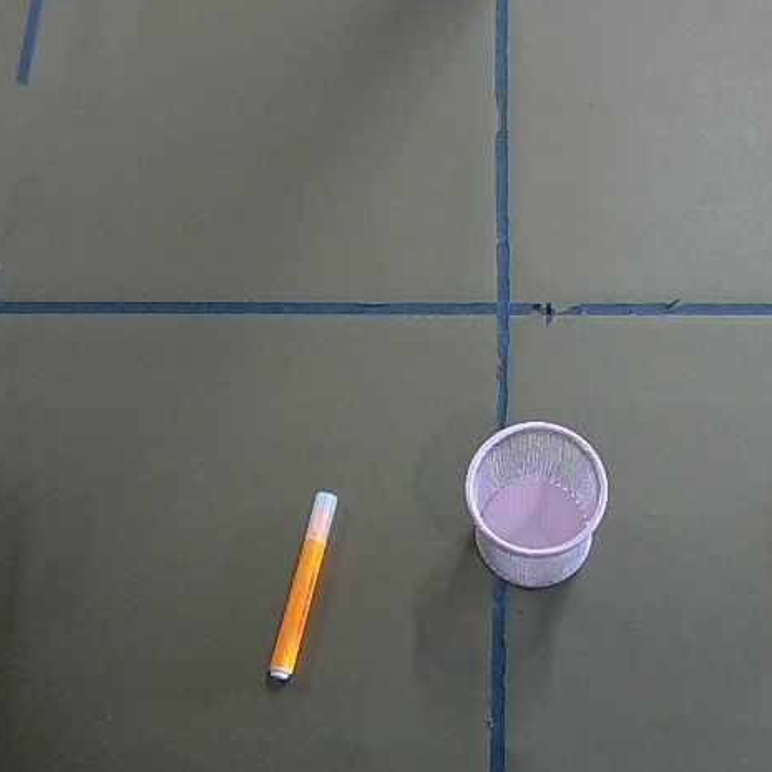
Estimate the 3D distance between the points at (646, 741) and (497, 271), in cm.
37.6
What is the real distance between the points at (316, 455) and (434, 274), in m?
0.172
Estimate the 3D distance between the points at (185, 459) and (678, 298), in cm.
39.3
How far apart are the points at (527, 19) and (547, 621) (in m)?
0.520
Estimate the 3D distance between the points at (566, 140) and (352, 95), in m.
0.184
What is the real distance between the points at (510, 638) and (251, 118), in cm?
48.3
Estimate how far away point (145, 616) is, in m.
0.814
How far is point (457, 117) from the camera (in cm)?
96.4
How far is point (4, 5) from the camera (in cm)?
99.4
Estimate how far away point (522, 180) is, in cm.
94.1
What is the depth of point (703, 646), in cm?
80.7
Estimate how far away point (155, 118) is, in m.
0.958
